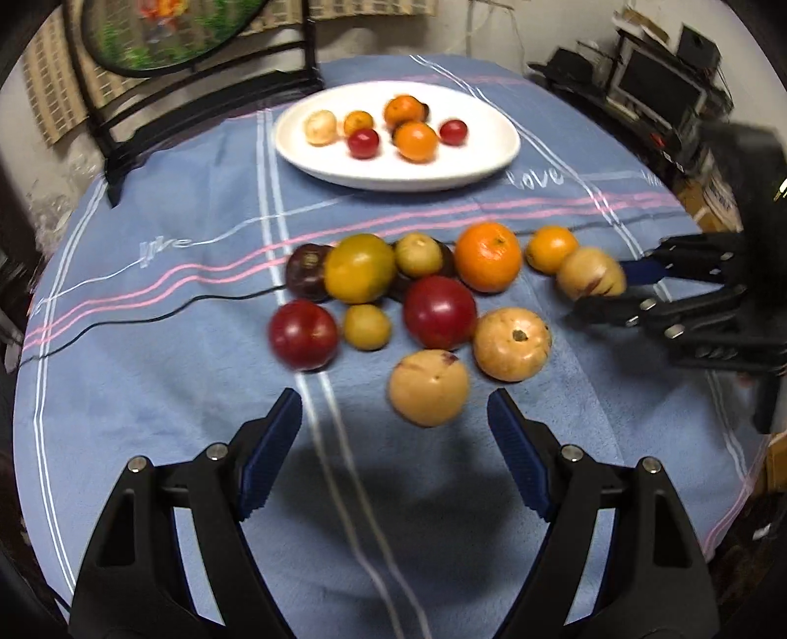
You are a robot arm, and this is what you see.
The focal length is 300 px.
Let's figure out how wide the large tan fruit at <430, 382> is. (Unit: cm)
~4.2 cm.

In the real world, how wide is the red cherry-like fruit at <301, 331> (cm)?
~3.8 cm.

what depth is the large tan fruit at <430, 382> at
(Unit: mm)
~141 mm.

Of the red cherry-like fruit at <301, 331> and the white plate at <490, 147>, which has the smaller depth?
The red cherry-like fruit.

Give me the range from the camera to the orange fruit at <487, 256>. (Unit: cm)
~17.4 cm.

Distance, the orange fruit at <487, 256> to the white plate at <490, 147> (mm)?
~179 mm.

